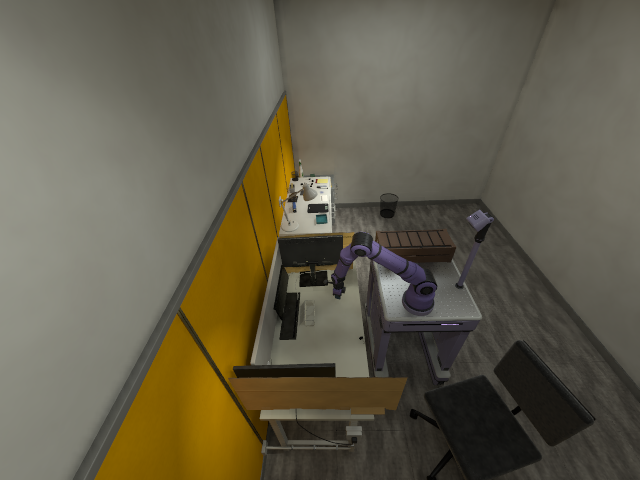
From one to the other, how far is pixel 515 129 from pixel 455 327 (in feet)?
9.799

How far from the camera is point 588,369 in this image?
2.249 m

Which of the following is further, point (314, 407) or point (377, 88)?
point (377, 88)

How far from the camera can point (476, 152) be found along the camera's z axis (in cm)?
370.2

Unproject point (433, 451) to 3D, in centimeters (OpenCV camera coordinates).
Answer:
(78.8, 146.9, 188.4)

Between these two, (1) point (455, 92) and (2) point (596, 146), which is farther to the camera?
(1) point (455, 92)

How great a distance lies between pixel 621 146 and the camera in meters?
2.133

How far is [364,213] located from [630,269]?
2750mm

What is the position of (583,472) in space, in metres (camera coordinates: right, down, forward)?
(1.712, 1.511, 1.762)

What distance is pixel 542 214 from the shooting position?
9.675 feet

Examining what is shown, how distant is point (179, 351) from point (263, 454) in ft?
4.663

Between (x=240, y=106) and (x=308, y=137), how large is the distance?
2.087 m

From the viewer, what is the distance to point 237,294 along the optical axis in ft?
4.690

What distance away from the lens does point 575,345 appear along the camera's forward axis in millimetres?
2410

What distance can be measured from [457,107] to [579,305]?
8.192 ft

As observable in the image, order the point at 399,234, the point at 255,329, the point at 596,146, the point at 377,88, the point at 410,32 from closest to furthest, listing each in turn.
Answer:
1. the point at 255,329
2. the point at 399,234
3. the point at 596,146
4. the point at 410,32
5. the point at 377,88

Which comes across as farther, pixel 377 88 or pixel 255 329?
pixel 377 88

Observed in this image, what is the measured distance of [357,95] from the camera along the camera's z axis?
3277 mm

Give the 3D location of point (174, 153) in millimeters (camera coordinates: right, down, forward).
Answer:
(-493, -293, 919)

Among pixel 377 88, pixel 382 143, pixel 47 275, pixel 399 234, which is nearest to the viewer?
pixel 47 275

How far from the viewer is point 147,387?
72.7 cm

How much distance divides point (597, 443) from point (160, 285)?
2.911m

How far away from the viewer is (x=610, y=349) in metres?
2.261
